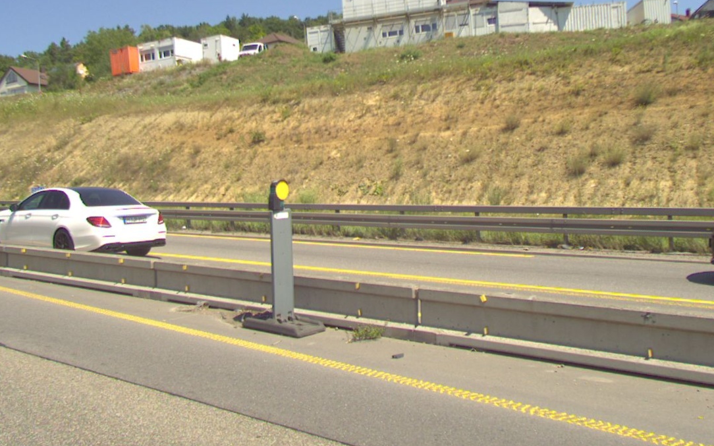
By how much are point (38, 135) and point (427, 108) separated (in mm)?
31483

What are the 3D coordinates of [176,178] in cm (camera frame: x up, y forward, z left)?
(195, 2933, 819)

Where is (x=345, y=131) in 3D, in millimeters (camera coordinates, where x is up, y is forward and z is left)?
(3674, 26961, 492)

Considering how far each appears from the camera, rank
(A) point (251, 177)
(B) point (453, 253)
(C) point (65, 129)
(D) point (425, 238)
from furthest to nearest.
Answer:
(C) point (65, 129)
(A) point (251, 177)
(D) point (425, 238)
(B) point (453, 253)

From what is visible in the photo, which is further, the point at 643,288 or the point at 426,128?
the point at 426,128

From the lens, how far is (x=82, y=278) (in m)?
9.60

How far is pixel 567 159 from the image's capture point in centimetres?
1938

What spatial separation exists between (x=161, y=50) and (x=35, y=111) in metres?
16.6

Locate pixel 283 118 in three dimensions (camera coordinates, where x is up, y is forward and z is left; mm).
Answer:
(4773, 30525, 3462)

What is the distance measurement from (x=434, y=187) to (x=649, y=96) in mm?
7110

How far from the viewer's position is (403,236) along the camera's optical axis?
53.3 ft

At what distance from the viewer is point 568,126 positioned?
21.1 metres

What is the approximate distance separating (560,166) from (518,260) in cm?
771

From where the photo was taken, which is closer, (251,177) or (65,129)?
(251,177)

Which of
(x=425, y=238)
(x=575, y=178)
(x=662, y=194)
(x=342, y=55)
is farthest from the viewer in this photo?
(x=342, y=55)

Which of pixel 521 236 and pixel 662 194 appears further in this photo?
pixel 662 194

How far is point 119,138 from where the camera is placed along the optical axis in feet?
124

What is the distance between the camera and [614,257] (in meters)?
12.5

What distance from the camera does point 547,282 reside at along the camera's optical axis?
9.86 m

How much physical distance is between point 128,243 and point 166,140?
2372 cm

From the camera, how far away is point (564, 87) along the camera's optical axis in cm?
2334

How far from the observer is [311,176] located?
2480cm

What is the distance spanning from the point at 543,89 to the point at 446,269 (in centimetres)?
1412
